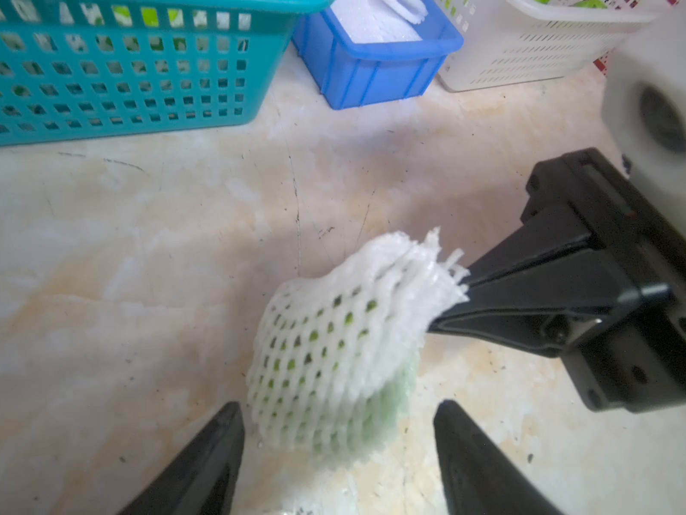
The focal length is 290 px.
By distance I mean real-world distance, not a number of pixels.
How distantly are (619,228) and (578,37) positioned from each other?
0.333 meters

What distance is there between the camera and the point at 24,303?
0.144 meters

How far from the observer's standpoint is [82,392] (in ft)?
0.453

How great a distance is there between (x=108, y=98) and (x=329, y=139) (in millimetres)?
151

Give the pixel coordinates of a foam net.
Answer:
(322, 338)

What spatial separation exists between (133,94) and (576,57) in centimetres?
48.9

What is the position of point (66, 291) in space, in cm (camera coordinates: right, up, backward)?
(-14.7, -1.7, -15.1)

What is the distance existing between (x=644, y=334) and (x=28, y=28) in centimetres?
26.9

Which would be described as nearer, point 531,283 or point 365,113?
point 531,283

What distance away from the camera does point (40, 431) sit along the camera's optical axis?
0.422ft

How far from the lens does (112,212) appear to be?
0.173 meters

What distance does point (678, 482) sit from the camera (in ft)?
0.731

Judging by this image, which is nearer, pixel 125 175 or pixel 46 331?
pixel 46 331

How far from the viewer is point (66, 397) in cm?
13.6

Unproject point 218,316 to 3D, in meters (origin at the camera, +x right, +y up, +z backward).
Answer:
(-0.073, -0.033, -0.169)

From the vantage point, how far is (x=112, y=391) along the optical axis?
0.142 m

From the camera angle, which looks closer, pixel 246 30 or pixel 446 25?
pixel 246 30

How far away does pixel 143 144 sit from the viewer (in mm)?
195
